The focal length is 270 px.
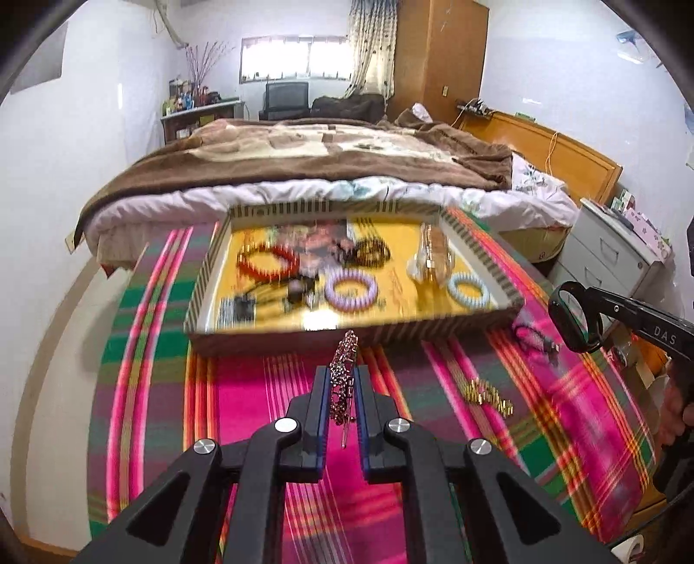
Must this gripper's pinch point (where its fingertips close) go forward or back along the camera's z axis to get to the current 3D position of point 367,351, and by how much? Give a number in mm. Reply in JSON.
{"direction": "forward", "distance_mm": 94}

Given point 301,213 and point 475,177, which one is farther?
point 475,177

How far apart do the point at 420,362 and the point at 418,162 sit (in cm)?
96.9

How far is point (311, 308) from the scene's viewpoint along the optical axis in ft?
0.820

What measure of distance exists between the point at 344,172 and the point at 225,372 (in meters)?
0.674

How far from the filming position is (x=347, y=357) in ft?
0.445

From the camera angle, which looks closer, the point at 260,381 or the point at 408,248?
the point at 260,381

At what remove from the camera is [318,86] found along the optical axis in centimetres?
200.4

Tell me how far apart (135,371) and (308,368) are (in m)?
0.162

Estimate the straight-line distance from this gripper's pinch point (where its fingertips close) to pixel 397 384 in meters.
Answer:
0.090

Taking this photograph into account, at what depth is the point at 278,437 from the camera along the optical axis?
69 mm

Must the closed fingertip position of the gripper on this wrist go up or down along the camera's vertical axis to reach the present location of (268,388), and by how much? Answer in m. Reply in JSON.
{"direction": "down", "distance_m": 0.030}

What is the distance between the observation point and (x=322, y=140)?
106.3cm

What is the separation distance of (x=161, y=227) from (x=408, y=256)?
1.974ft

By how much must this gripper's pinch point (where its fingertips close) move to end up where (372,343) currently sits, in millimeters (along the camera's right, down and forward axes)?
(24, -1, 95)

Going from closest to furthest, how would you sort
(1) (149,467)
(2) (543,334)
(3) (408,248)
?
(1) (149,467) < (2) (543,334) < (3) (408,248)

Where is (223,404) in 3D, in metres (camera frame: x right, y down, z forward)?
(-0.091, 0.077, 0.177)

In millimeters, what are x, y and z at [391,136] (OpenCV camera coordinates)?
(280, -986, 1338)

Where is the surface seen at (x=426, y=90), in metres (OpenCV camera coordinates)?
(0.653, -1.690, 1.531)

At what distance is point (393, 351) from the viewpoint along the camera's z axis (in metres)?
0.226

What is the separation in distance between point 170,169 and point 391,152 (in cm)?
86.5

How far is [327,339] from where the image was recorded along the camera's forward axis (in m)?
0.208

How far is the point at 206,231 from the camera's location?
35.1cm

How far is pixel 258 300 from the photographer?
253 mm

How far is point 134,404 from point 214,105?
2550mm

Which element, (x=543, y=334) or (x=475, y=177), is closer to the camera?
(x=543, y=334)

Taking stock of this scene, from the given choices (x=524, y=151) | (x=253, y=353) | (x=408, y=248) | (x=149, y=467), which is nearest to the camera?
(x=149, y=467)
